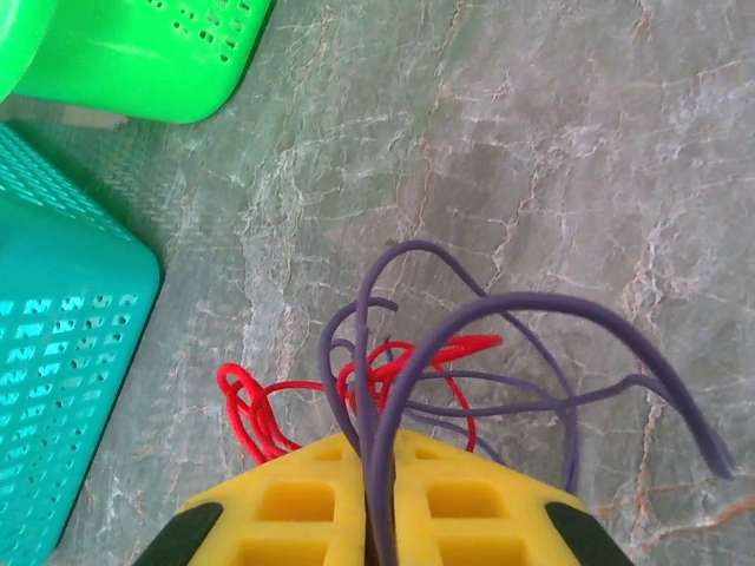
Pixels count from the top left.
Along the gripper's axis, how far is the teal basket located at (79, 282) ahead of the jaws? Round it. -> about 0.10m
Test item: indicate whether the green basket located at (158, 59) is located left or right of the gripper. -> left
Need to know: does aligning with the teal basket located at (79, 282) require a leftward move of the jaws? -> yes
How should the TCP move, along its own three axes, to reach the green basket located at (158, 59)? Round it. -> left by 0.08m, then up by 0.07m, then forward by 0.12m
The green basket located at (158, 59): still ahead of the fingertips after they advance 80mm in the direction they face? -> yes
